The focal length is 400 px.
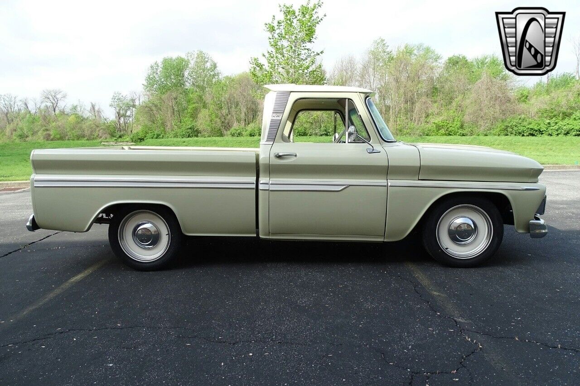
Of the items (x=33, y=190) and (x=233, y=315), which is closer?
(x=233, y=315)

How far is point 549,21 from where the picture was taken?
8.80 metres

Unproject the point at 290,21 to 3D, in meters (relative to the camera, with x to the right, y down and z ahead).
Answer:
(0.01, -6.56, 15.17)

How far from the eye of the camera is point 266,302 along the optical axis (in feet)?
11.7

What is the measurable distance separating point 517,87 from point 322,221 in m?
36.0

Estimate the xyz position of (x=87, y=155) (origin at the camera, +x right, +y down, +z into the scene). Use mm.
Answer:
(-2117, -389, 4164)

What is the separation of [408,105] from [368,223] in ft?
96.6

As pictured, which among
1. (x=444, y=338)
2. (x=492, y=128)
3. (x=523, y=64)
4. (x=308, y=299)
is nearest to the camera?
(x=444, y=338)

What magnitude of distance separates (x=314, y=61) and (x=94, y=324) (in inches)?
535

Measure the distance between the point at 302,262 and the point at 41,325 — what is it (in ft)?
8.48

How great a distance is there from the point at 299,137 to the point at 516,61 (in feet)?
24.3

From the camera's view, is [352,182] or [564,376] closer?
[564,376]

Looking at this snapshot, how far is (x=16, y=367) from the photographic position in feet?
8.57

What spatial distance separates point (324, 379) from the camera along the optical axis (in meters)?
2.43

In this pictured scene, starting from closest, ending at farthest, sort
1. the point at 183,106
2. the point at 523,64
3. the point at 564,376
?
the point at 564,376 < the point at 523,64 < the point at 183,106

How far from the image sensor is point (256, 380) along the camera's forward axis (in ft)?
7.99

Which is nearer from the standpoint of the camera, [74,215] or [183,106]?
[74,215]

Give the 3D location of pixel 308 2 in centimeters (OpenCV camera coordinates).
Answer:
(72, -735, 1534)

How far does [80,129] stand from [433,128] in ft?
119

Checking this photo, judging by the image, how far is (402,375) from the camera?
246 centimetres

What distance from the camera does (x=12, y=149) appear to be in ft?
116

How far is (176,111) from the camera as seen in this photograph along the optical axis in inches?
1700

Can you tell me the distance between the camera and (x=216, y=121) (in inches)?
1451
